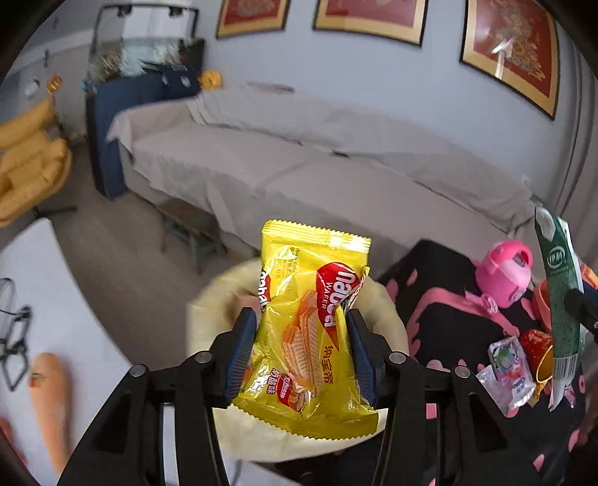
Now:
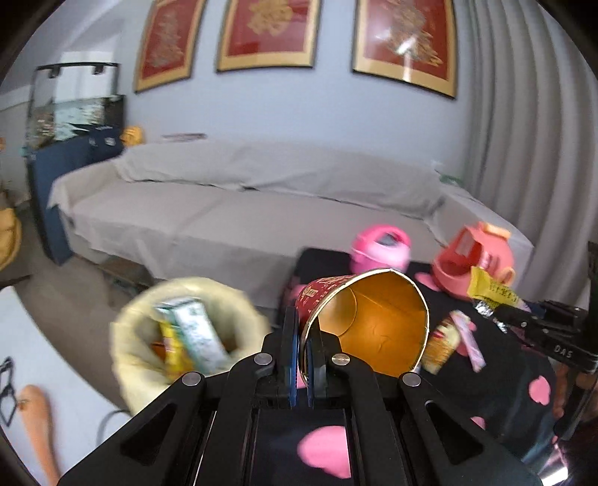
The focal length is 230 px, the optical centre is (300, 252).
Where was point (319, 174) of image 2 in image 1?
[418, 157]
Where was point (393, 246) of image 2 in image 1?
[522, 265]
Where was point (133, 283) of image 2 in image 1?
[196, 232]
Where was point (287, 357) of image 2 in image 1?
on the gripper
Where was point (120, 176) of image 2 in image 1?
[194, 118]
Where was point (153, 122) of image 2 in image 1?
[235, 69]
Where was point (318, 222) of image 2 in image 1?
[417, 209]
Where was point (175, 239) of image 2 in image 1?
[258, 193]
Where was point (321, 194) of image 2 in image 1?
[416, 179]
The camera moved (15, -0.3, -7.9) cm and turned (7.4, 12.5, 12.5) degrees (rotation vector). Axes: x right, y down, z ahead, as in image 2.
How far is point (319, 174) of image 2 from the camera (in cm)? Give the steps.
In image 1: (418, 157)
Lens distortion: too large to triangulate
Depth by eye ~ 116.4 cm
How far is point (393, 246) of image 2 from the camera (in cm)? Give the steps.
In image 1: (522, 265)
Lens distortion: too large to triangulate
Depth by eye ~ 42.3 cm
